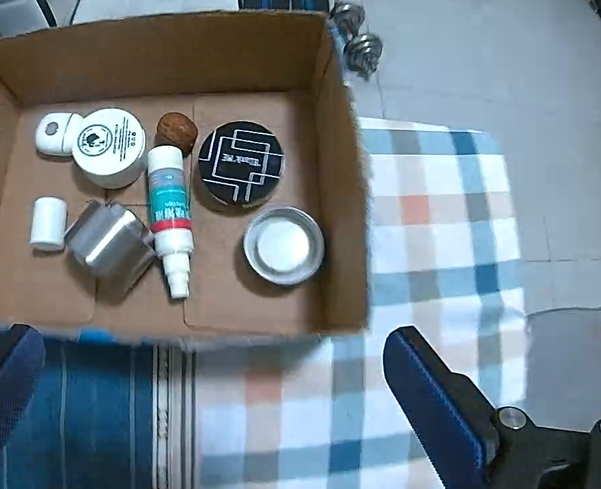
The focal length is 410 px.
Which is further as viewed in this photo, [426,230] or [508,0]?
[508,0]

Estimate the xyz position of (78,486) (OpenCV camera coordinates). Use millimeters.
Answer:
(-177, 218, 273)

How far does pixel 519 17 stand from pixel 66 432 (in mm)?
2078

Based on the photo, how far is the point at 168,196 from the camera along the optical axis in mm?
316

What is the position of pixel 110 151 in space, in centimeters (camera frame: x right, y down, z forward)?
(-15.6, -7.7, 30.8)

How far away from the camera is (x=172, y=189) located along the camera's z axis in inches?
12.55

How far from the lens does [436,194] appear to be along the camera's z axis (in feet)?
1.247

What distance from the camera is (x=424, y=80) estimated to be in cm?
128.5

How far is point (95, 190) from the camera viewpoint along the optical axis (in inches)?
13.22

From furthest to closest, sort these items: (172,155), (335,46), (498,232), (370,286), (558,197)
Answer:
(558,197) → (498,232) → (172,155) → (335,46) → (370,286)

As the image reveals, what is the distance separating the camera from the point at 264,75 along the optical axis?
14.01 inches

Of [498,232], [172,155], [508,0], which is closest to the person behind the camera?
[172,155]

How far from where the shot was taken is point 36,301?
0.303 m

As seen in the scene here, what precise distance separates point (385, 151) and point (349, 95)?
123mm

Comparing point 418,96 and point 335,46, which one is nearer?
point 335,46

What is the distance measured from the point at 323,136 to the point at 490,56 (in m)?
1.413

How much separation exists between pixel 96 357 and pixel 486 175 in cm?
40.9

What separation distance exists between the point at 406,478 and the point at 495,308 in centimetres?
17.2

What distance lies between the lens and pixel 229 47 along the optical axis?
31.6cm

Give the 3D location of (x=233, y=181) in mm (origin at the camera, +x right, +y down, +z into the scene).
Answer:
(-53, -51, 327)

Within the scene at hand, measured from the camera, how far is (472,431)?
7.4 centimetres

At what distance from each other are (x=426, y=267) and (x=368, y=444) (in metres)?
0.161
